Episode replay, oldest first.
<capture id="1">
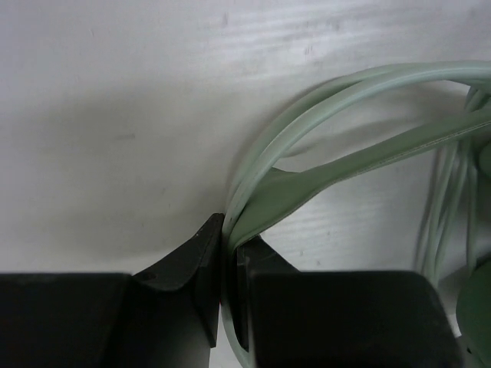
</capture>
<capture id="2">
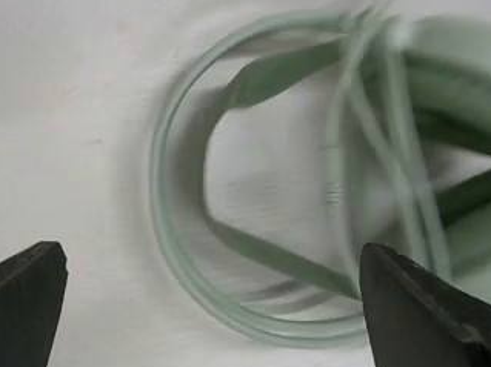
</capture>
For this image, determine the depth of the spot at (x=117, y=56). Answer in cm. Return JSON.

{"value_cm": 34.5}

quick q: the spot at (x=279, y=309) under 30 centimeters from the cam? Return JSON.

{"value": false}

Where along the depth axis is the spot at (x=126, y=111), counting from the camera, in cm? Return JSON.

{"value_cm": 34.5}

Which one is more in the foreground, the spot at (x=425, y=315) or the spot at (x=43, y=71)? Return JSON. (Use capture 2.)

{"value": "spot at (x=425, y=315)"}

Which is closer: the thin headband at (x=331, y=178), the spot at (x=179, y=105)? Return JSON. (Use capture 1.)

{"value": "thin headband at (x=331, y=178)"}

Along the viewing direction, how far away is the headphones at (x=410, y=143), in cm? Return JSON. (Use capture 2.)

{"value_cm": 31.5}

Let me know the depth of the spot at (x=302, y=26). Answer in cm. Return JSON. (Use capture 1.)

{"value_cm": 13.4}

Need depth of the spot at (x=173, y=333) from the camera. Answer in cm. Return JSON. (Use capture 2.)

{"value_cm": 34.7}

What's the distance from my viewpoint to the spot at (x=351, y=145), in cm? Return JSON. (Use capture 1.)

{"value_cm": 15.5}

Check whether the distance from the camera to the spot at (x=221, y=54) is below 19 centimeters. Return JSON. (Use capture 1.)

{"value": true}

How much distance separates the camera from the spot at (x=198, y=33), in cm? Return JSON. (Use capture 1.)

{"value_cm": 12.9}

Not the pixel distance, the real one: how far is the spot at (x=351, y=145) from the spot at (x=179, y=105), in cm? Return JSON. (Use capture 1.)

{"value_cm": 8.8}

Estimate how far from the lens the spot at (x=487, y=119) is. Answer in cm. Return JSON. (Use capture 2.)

{"value_cm": 31.4}

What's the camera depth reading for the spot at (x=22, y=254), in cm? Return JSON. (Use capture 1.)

{"value_cm": 14.6}

